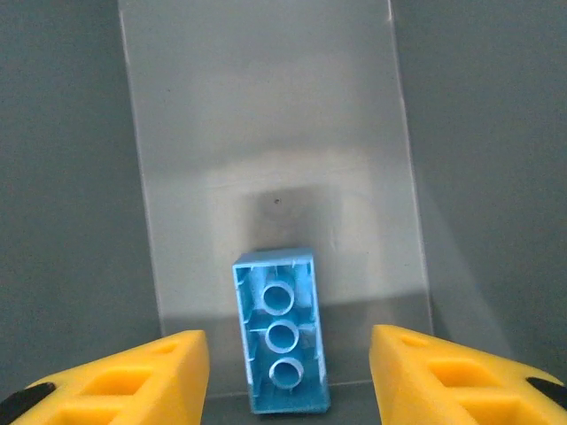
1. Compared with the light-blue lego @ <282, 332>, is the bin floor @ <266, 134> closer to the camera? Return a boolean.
False
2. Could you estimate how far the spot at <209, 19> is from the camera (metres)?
0.163 metres
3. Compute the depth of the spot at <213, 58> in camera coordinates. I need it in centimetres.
16.4 centimetres
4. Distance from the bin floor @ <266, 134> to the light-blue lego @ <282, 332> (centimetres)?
8.9 centimetres
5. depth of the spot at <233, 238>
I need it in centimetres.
16.5 centimetres
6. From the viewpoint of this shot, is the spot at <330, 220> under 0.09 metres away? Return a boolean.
False
